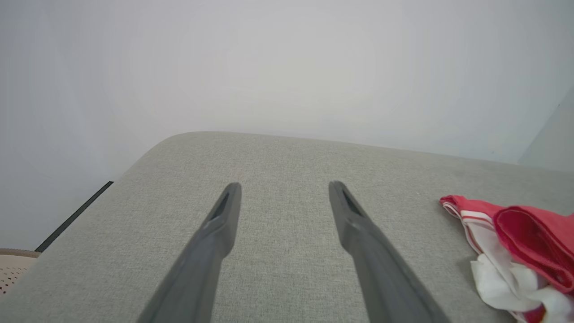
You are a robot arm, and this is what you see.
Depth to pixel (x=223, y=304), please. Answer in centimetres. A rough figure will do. Somewhere near 19cm.
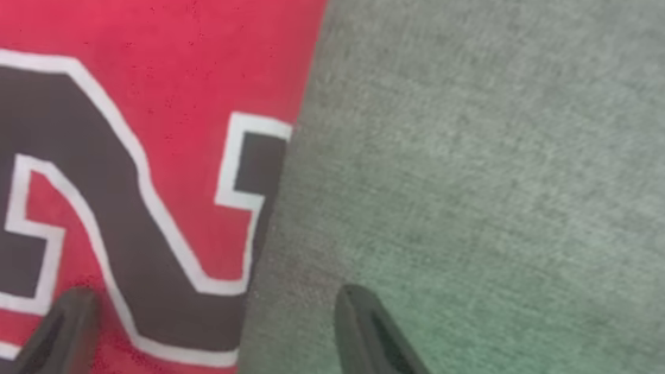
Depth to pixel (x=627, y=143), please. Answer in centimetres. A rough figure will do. Somewhere near 12cm.
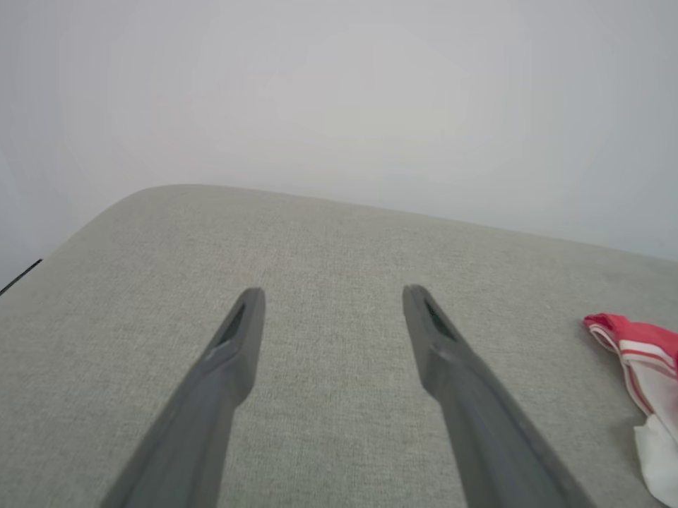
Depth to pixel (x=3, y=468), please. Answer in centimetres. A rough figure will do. Somewhere near 17cm.
